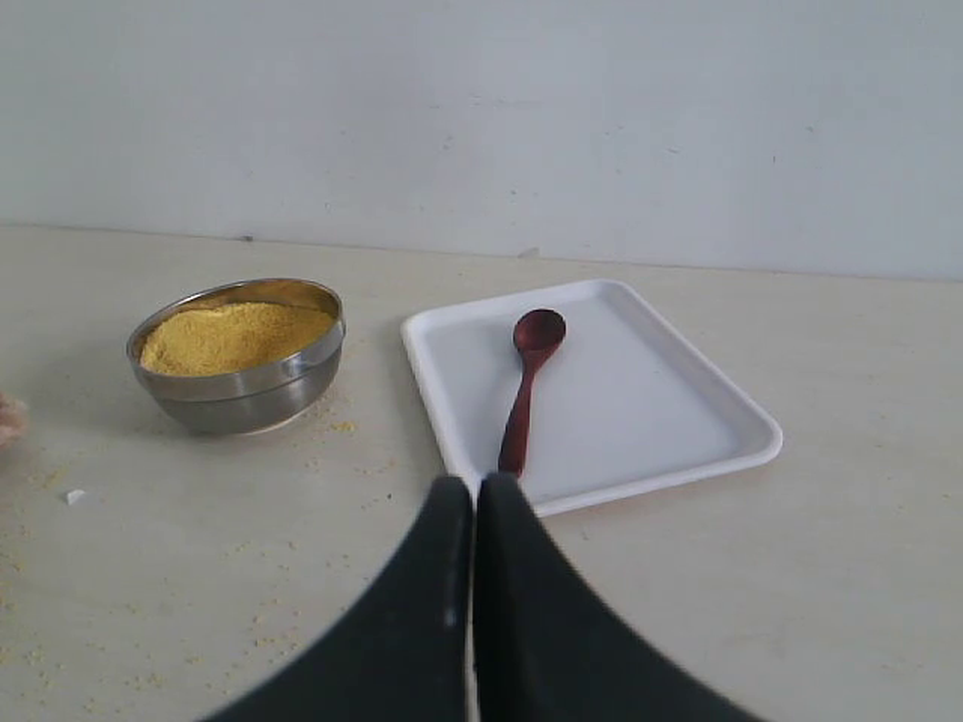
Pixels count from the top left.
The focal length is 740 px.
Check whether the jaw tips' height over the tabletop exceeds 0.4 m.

no

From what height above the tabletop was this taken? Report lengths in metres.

0.289 m

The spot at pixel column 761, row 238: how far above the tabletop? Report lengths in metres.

0.030 m

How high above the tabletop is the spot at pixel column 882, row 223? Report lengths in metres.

0.047 m

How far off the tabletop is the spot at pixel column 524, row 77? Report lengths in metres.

0.170 m

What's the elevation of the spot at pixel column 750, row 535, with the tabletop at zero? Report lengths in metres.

0.000 m

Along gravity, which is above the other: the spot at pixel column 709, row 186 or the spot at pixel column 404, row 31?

the spot at pixel column 404, row 31

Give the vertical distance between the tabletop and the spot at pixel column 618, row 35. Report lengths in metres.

0.199 m

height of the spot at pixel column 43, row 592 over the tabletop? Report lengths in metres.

0.000 m

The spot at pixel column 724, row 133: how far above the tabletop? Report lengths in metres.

0.121 m

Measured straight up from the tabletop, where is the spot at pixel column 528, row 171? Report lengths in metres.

0.087 m

